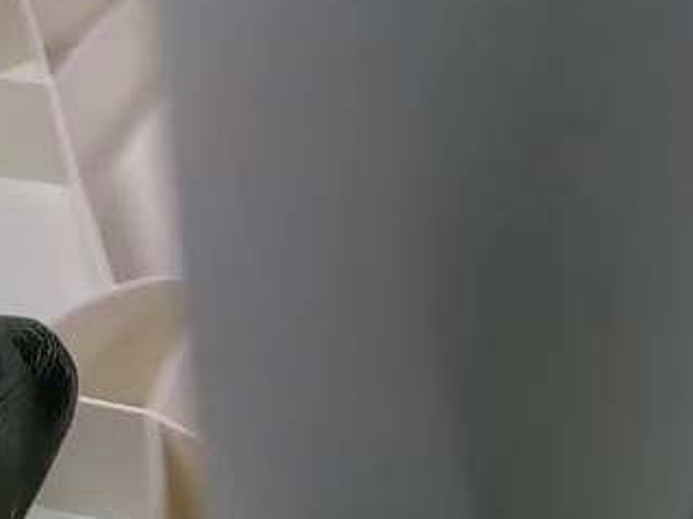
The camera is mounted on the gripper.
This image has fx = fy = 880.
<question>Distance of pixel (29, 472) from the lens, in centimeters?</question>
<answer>Pixel (29, 472) sits about 8 cm away.</answer>
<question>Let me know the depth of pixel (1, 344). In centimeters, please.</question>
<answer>The depth is 8 cm.</answer>
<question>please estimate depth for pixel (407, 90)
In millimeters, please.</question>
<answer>Estimated at 55 mm.</answer>
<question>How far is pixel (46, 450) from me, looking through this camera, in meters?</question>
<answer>Maybe 0.08 m.</answer>
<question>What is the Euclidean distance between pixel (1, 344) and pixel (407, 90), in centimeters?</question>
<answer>5 cm or so.</answer>
